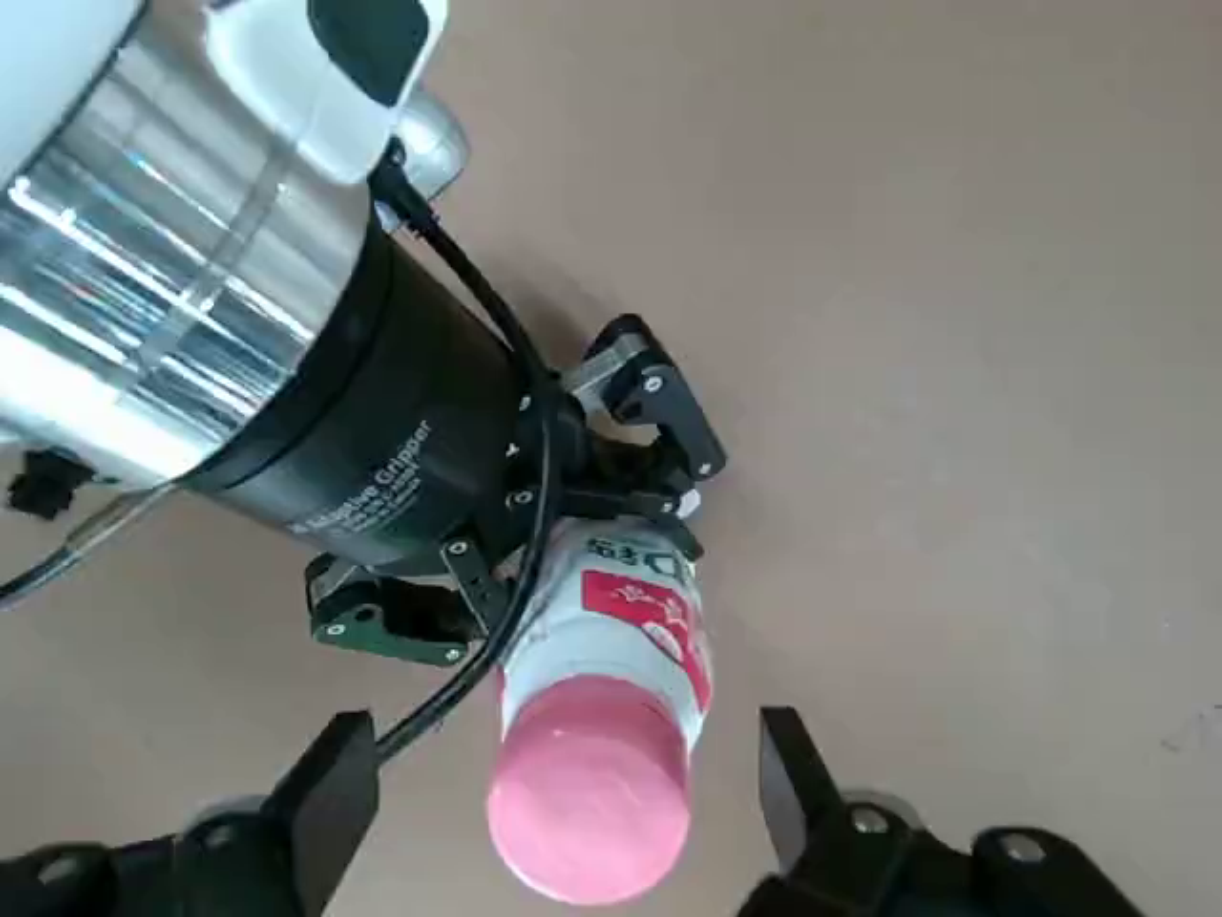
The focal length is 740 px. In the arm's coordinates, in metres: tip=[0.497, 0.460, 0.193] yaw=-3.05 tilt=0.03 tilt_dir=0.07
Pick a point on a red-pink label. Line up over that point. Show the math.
Red-pink label: at (646, 606)
Going straight down, the gripper lands at: (573, 720)
Error right in the image ~ 0.015 m
Error up in the image ~ 0.014 m
Image right, in the arm's axes = (cos(yaw), sin(yaw)) = (cos(-3.05), sin(-3.05)) = (-0.996, -0.091)
Image up, in the arm's axes = (-sin(yaw), cos(yaw)) = (0.091, -0.996)
Move = error right * image right + error up * image up = 0.015 * (-0.996, -0.091) + 0.014 * (0.091, -0.996) = (-0.014, -0.015) m
Goal = tip + move = (0.497, 0.460) + (-0.014, -0.015) = (0.483, 0.445) m
Length of the move = sqrt((-0.014)**2 + (-0.015)**2) = 0.021 m
Lined up before moving (within 0.02 m)? 0.021 >= 0.02, so no
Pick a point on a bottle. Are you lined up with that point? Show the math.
Bottle: at (608, 677)
Going straight down, the gripper lands at: (573, 720)
Error right in the image ~ 0.007 m
Error up in the image ~ 0.007 m
Image right, in the arm's axes = (cos(yaw), sin(yaw)) = (cos(-3.05), sin(-3.05)) = (-0.996, -0.091)
Image up, in the arm's axes = (-sin(yaw), cos(yaw)) = (0.091, -0.996)
Move = error right * image right + error up * image up = 0.007 * (-0.996, -0.091) + 0.007 * (0.091, -0.996) = (-0.006, -0.008) m
Goal = tip + move = (0.497, 0.460) + (-0.006, -0.008) = (0.491, 0.452) m
Length of the move = sqrt((-0.006)**2 + (-0.008)**2) = 0.010 m
Lined up (within 0.02 m)? 0.010 < 0.02, so yes
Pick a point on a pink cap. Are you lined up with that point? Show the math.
Pink cap: at (587, 801)
Going straight down, the gripper lands at: (573, 720)
Error right in the image ~ 0.003 m
Error up in the image ~ -0.008 m
Image right, in the arm's axes = (cos(yaw), sin(yaw)) = (cos(-3.05), sin(-3.05)) = (-0.996, -0.091)
Image up, in the arm's axes = (-sin(yaw), cos(yaw)) = (0.091, -0.996)
Move = error right * image right + error up * image up = 0.003 * (-0.996, -0.091) + (-0.008) * (0.091, -0.996) = (-0.004, 0.008) m
Goal = tip + move = (0.497, 0.460) + (-0.004, 0.008) = (0.493, 0.468) m
Length of the move = sqrt((-0.004)**2 + 0.008**2) = 0.009 m
Lined up (within 0.02 m)? 0.009 < 0.02, so yes
